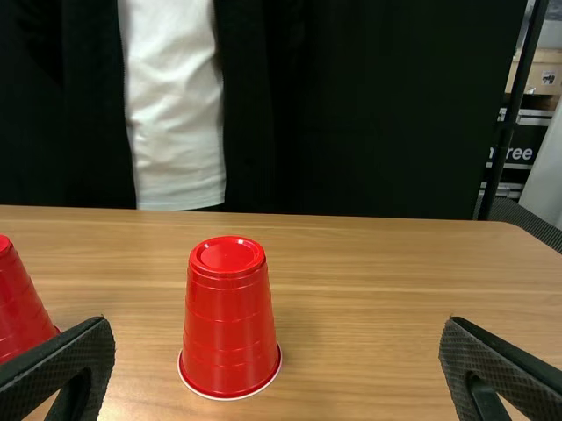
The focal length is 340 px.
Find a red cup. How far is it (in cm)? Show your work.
Position in the image: (229, 360)
Endpoints: (229, 236), (229, 399)
Span in the image = 399 − 236 = 163 px
Physical span ≈ 13.6 cm
Depth = focal length × physical span ÷ span in the image = 340 × 13.6 ÷ 163 = 28.4 cm
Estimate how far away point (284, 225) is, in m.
0.59
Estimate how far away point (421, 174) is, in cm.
76.5
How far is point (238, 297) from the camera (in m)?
0.26
